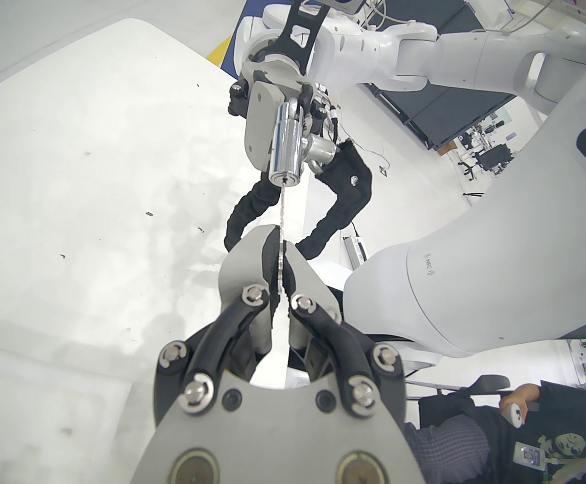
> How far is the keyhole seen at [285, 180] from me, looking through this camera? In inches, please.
4.9 inches
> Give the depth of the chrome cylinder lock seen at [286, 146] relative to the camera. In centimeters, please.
12.0 centimeters
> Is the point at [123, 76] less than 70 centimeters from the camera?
yes
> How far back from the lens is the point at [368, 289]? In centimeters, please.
44.8 centimeters
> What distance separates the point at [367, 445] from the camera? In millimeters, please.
49 millimeters
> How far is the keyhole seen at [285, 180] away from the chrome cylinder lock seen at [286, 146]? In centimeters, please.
1.8 centimeters
